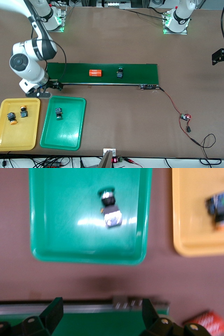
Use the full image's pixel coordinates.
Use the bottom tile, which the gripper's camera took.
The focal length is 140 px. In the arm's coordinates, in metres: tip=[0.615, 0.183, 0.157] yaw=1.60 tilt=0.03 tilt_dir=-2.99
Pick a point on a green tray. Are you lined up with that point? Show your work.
Green tray: pixel (87, 257)
Spot straight below the gripper: (108, 271)
Offset right in the picture: about -0.045 m
Offset up in the picture: about 0.037 m
Picture right, in the arm's axes = (cos(yaw), sin(yaw)) = (cos(1.60), sin(1.60)) = (-0.029, 1.000)
Picture up, in the arm's axes = (-sin(yaw), cos(yaw)) = (-1.000, -0.029)
Move = offset right * picture right + offset up * picture up = -0.045 * (-0.029, 1.000) + 0.037 * (-1.000, -0.029) = (-0.036, -0.046) m
Goal = tip + move = (0.615, 0.183) + (-0.036, -0.046) = (0.579, 0.137) m
Distance to move = sqrt((-0.036)^2 + (-0.046)^2) = 0.058 m
Lined up (within 0.02 m)? 0.058 >= 0.02, so no
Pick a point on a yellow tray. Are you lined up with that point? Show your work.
Yellow tray: pixel (189, 250)
Spot straight below the gripper: (108, 271)
Offset right in the picture: about 0.181 m
Offset up in the picture: about 0.051 m
Picture right, in the arm's axes = (cos(yaw), sin(yaw)) = (cos(1.60), sin(1.60)) = (-0.029, 1.000)
Picture up, in the arm's axes = (-sin(yaw), cos(yaw)) = (-1.000, -0.029)
Move = offset right * picture right + offset up * picture up = 0.181 * (-0.029, 1.000) + 0.051 * (-1.000, -0.029) = (-0.056, 0.180) m
Goal = tip + move = (0.615, 0.183) + (-0.056, 0.180) = (0.559, 0.363) m
Distance to move = sqrt((-0.056)^2 + 0.180^2) = 0.189 m
Lined up (within 0.02 m)? 0.189 >= 0.02, so no
